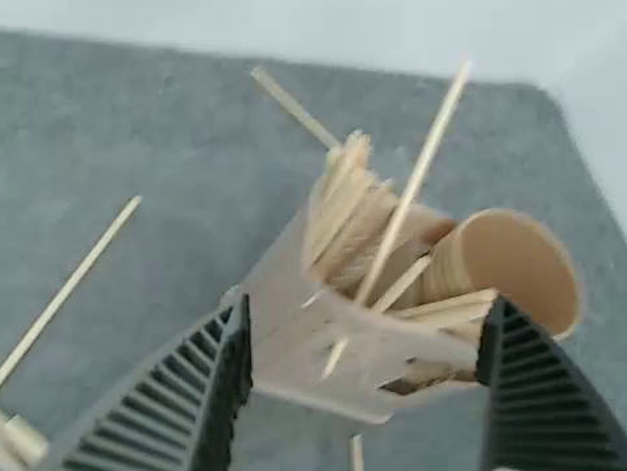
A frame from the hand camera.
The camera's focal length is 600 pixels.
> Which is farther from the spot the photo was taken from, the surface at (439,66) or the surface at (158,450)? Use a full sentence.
Depth comparison of the surface at (439,66) and the surface at (158,450): the farther is the surface at (439,66).
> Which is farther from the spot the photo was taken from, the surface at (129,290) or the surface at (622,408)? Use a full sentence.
Depth comparison of the surface at (129,290) and the surface at (622,408): the farther is the surface at (622,408).
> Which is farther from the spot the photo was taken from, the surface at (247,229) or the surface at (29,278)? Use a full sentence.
Depth comparison of the surface at (247,229) and the surface at (29,278): the farther is the surface at (247,229).
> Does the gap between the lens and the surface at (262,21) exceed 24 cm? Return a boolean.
true
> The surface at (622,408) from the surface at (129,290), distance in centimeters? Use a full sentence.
The Euclidean distance from the surface at (622,408) to the surface at (129,290) measures 43.7 cm.
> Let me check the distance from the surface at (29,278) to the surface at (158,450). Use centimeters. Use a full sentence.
As the crow flies, the surface at (29,278) to the surface at (158,450) is 28.0 cm.
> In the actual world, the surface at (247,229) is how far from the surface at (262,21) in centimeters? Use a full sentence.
The estimated distance from the surface at (262,21) to the surface at (247,229) is 19.5 cm.
